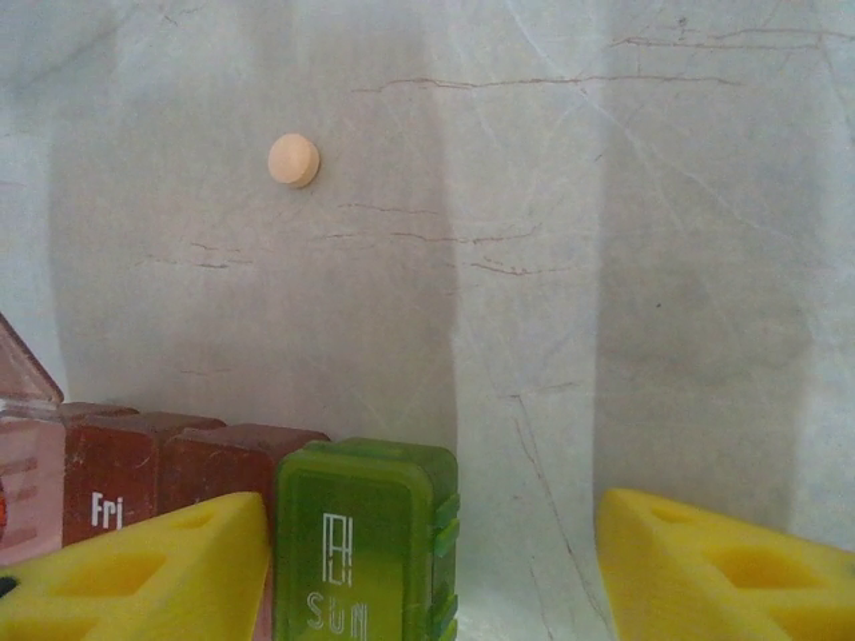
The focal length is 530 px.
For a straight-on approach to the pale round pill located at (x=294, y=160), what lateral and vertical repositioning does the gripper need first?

Approximately 3.0cm left and 5.3cm up.

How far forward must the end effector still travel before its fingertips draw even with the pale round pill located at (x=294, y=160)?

5.2cm along the approach axis.

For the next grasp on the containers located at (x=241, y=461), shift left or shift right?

Confirmed: left.

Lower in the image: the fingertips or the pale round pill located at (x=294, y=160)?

In the image, the fingertips appear lower than the pale round pill located at (x=294, y=160).

